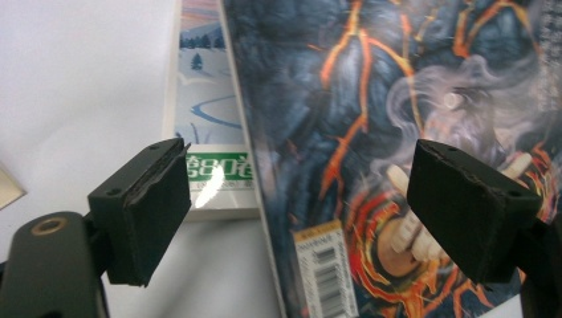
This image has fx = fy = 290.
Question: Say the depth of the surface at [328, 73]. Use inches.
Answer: Approximately 4.3 inches

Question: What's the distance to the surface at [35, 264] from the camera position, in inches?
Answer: Approximately 2.1 inches

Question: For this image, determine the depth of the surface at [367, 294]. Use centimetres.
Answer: Approximately 11.2 centimetres

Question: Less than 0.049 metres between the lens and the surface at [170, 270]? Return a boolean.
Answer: False

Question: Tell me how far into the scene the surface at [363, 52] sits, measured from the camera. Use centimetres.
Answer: Approximately 11.4 centimetres

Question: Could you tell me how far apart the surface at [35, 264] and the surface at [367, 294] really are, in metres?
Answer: Approximately 0.105 metres

